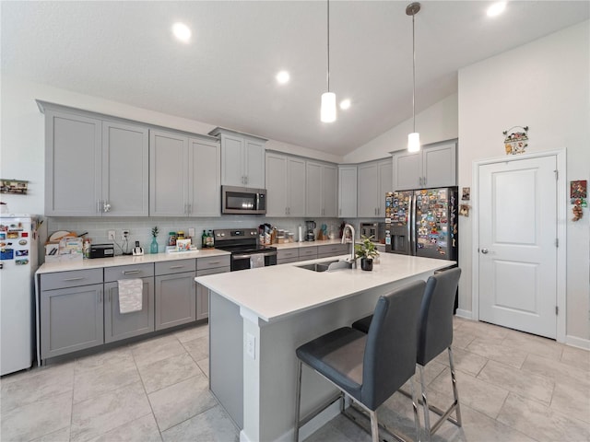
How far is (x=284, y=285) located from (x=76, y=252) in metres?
2.53

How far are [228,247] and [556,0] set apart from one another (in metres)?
4.58

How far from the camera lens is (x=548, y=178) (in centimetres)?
284

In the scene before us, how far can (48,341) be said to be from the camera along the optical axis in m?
2.27

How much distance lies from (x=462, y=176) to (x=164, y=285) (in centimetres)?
405

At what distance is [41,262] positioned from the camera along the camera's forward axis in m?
2.61

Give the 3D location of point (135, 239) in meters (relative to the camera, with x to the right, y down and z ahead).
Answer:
(-2.02, 0.24, 3.21)

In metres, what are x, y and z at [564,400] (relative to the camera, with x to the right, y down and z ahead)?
(2.02, 1.35, 1.90)

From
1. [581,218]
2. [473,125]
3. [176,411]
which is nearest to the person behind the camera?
[176,411]

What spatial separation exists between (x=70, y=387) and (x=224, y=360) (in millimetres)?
1417

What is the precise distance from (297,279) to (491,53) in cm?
378

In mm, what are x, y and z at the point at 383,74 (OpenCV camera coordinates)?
(1199, -2002, 3443)

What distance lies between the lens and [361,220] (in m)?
5.45

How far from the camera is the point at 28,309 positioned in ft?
7.22

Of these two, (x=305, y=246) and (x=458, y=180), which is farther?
(x=305, y=246)

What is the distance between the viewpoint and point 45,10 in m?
2.04

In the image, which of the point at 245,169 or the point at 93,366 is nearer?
the point at 93,366

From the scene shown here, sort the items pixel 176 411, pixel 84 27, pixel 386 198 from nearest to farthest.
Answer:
pixel 176 411 < pixel 84 27 < pixel 386 198

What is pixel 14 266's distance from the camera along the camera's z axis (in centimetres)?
214

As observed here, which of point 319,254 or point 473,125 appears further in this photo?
point 319,254

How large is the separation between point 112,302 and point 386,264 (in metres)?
2.74

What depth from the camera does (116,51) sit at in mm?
2459

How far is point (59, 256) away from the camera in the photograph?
264cm
